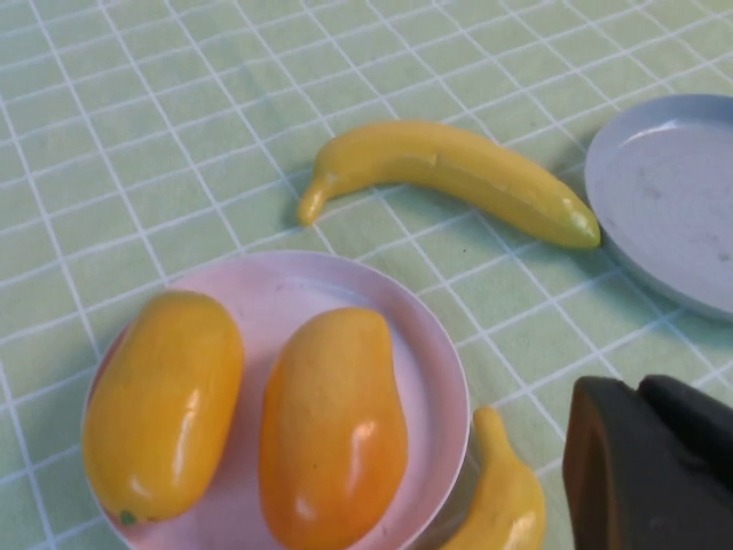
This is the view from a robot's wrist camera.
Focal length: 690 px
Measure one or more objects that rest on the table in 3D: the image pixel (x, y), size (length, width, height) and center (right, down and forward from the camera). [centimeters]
- yellow banana: [502, 182], [17.4, 6.0, 4.4], [5.0, -5.3, 42.2] cm

